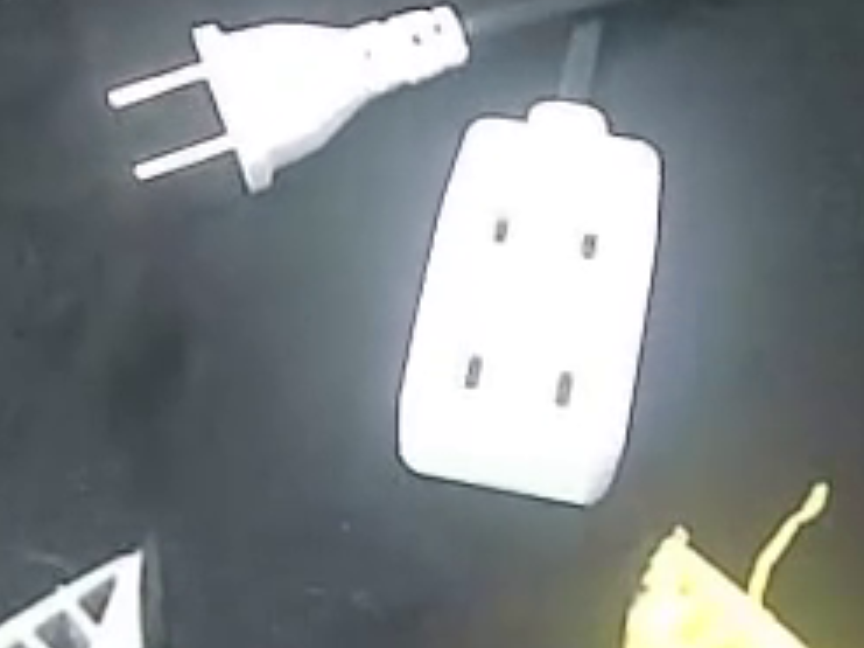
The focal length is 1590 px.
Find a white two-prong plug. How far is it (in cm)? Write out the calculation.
Pixel: (285, 82)
Endpoints: (284, 23), (295, 159)
Size in pixels = √((295 - 284)² + (159 - 23)²) = 136 px
True size ≈ 2.0 cm
Distance from the camera = focal length × true size / size in pixels = 1590 × 2.0 / 136 = 23.4 cm
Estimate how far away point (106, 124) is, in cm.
24.4
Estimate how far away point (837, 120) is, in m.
0.24
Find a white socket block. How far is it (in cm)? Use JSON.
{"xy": [519, 383], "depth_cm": 20.5}
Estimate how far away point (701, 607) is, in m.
0.12
